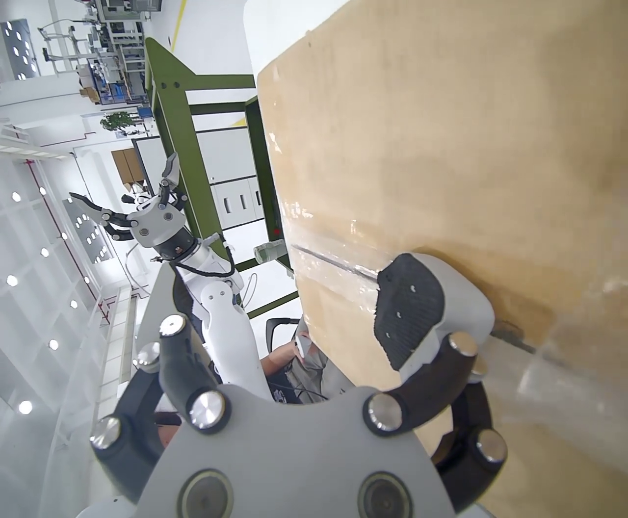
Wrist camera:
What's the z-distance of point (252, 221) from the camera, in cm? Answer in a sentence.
The camera sees point (252, 221) at a depth of 187.1 centimeters.

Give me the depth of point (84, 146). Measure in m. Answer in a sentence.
The distance from the camera to point (84, 146) is 5.028 meters.

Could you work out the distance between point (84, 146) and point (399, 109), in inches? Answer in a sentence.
The Euclidean distance from point (84, 146) to point (399, 109) measures 293.3 inches.

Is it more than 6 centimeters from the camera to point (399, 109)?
yep

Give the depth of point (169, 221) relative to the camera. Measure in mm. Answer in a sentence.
Seen from the camera, point (169, 221) lies at a depth of 336 millimeters.

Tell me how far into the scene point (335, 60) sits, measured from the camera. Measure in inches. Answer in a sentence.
The z-distance from the camera to point (335, 60) is 3.7 inches.

